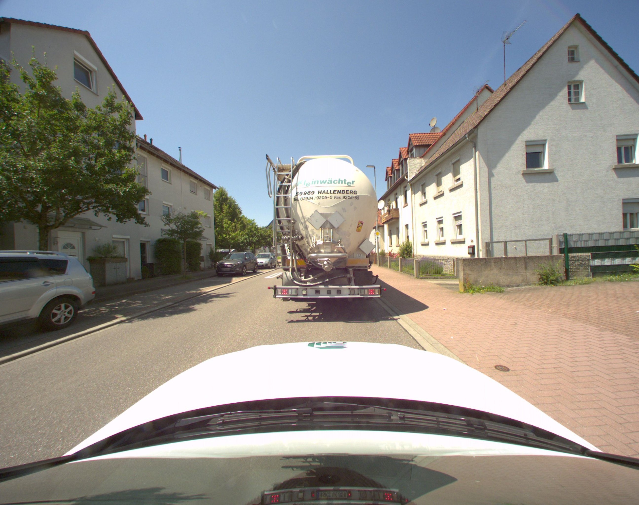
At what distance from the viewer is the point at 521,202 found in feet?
36.1

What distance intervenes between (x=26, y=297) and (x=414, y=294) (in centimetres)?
925

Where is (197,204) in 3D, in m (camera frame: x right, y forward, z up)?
(-11.66, 22.06, 4.26)

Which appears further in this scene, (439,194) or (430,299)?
(439,194)

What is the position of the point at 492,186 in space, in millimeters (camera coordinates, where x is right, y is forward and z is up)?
(7830, 11074, 2935)

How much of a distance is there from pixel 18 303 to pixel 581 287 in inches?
510

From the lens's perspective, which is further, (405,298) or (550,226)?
(550,226)

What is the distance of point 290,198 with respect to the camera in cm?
551

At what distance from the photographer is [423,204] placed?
1759 centimetres

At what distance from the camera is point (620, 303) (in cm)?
486

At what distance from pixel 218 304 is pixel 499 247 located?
1205cm

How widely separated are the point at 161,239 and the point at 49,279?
12151 millimetres

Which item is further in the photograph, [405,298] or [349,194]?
[405,298]

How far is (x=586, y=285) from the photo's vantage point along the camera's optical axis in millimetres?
6713

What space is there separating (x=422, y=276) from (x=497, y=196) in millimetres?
4908

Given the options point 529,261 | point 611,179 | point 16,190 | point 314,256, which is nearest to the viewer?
point 314,256

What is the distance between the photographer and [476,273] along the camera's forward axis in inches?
296

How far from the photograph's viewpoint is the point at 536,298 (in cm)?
589

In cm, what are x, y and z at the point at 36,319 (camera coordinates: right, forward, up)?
(-580, 482, -136)

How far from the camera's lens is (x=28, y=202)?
762 cm

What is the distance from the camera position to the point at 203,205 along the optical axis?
23133 millimetres

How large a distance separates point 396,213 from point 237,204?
36.3m

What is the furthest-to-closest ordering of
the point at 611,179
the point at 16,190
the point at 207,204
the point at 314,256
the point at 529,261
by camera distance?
the point at 207,204, the point at 611,179, the point at 529,261, the point at 16,190, the point at 314,256
